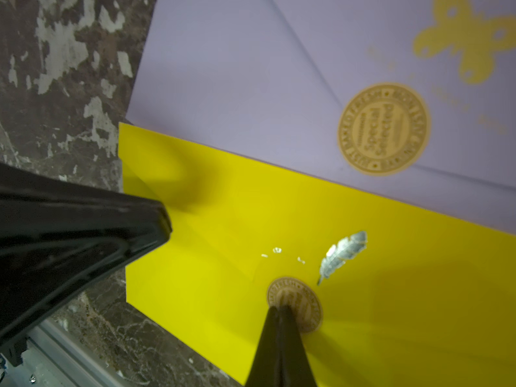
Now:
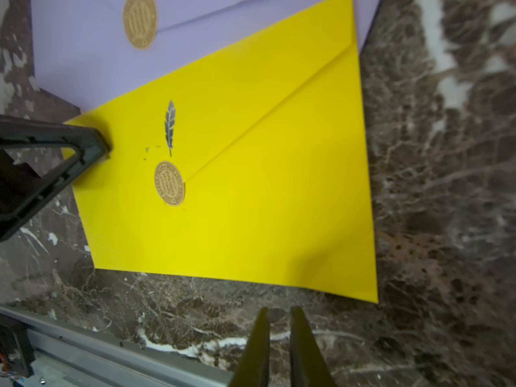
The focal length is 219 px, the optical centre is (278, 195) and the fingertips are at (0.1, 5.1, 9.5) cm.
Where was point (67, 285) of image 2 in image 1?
[96, 311]
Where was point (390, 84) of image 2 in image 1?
out of view
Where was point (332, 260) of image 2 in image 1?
out of view
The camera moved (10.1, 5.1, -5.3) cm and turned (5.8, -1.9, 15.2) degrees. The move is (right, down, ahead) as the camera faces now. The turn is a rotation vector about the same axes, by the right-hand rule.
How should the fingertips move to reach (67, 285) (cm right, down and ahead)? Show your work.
Same point in image 1: (96, 311)
Lens distortion: small
Corrected for the turn = (96, 311) rotated by (-5.8, 1.9, -15.2) degrees = (136, 384)
Shift in y = 384 - 285 = 99 px
Pixels from centre = 384 - 195 = 189 px
Depth = (focal length · move down - pixels from centre · move ahead) / shift = (219 · 5.1 - 189 · (-5.3)) / 99 = (1116.9 - (-1001.7)) / 99 = 2118.6 / 99 = 21.4 cm
Right of the camera ≈ -20.7 cm
Down from the camera ≈ 8.2 cm
From the fingertips = (right, down, depth) - fingertips = (-20.7, 8.2, 21.4) - (0.1, 5.1, 9.5) = (-20.8, 3.1, 11.9) cm
Between the fingers? no
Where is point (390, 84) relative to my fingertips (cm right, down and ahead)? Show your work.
Same point in image 1: out of view, so can't triangulate
Depth by eye ≈ 8.1 cm
Right of the camera ≈ 4.2 cm
Down from the camera ≈ -3.8 cm
From the fingertips = (right, down, depth) - fingertips = (4.2, -3.8, 8.1) - (0.1, 5.1, 9.5) = (4.1, -8.9, -1.4) cm
Between the fingers? no
